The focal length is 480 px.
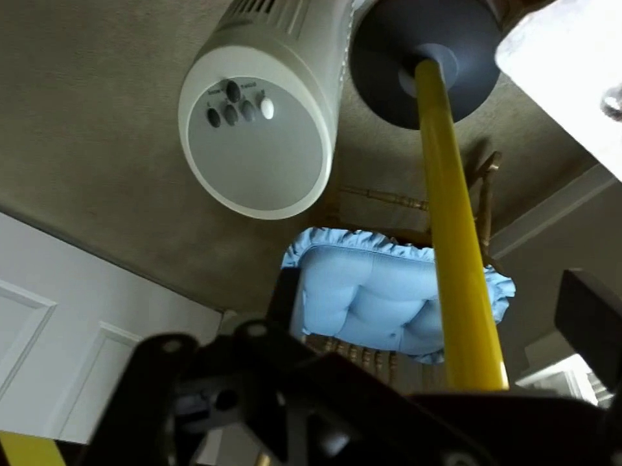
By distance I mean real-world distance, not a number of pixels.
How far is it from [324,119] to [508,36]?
0.260m

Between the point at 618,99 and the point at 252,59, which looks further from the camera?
the point at 618,99

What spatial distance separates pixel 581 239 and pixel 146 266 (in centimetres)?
138.4

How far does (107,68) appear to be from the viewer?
122.8 centimetres

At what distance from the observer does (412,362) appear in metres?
1.234

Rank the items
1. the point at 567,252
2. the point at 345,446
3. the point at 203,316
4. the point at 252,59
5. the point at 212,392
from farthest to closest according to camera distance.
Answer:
the point at 203,316
the point at 567,252
the point at 252,59
the point at 212,392
the point at 345,446

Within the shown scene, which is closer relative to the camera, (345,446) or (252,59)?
(345,446)

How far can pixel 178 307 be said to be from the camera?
5.673 feet

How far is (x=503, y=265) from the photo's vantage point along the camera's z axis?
134.4 cm

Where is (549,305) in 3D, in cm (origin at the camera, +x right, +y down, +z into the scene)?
(59.4, 18.2, 115.1)

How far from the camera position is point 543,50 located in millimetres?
532

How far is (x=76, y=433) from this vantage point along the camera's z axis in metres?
1.337

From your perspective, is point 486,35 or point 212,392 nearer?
point 212,392

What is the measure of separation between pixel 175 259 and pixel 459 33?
1.155m

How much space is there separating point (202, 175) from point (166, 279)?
4.456ft

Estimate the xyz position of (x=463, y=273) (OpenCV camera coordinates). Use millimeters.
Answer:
(193, 51, 591)

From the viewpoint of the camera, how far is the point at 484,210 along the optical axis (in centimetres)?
117.6

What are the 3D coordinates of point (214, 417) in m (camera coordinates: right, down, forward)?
(-0.023, 0.044, 0.115)

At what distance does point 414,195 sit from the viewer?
1380mm

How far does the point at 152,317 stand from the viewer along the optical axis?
5.421 feet

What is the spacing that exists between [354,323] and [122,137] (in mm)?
827

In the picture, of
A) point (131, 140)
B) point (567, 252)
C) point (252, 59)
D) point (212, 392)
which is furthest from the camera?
point (131, 140)

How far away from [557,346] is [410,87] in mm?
691
